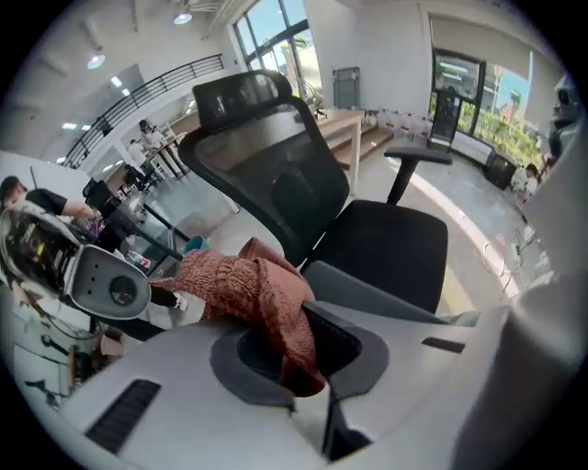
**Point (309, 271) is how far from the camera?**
about 236 millimeters

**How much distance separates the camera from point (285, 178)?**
about 459 millimeters

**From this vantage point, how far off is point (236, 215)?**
about 1637 millimeters

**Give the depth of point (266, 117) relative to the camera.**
about 384 millimeters

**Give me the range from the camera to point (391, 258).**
about 433 millimeters

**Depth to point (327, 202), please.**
about 570 millimeters

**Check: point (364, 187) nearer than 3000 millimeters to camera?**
yes

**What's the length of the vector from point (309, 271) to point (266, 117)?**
about 500 millimeters

